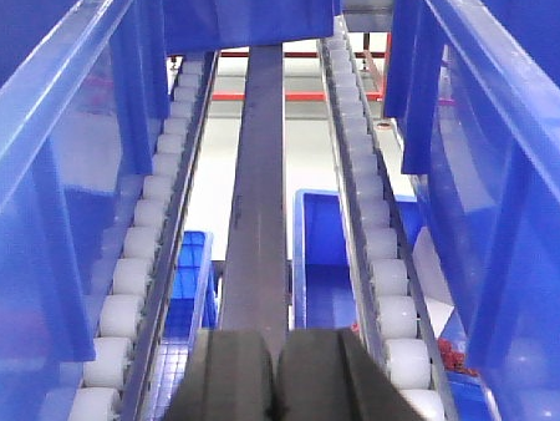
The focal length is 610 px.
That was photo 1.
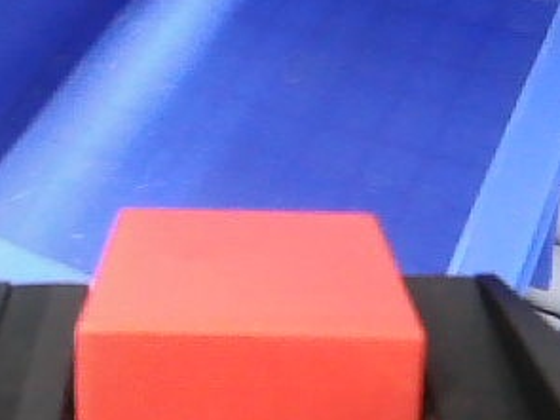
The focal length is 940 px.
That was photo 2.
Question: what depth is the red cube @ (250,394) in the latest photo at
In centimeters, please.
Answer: Measured from the camera, the red cube @ (250,394) in the latest photo is 9 centimetres away.

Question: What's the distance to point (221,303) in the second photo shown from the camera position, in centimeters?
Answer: The depth of point (221,303) in the second photo shown is 9 centimetres.

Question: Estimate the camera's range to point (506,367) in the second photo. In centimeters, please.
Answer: The photo places point (506,367) in the second photo at a depth of 10 centimetres.

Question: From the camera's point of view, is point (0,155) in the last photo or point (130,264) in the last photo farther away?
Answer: Looking at point (130,264) in the last photo and point (0,155) in the last photo, the one further back is point (0,155) in the last photo.

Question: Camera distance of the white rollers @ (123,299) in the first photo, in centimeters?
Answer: The white rollers @ (123,299) in the first photo has a depth from the camera of 39 centimetres.

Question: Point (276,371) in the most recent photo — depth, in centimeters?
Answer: Looking through the camera, point (276,371) in the most recent photo is about 9 centimetres away.

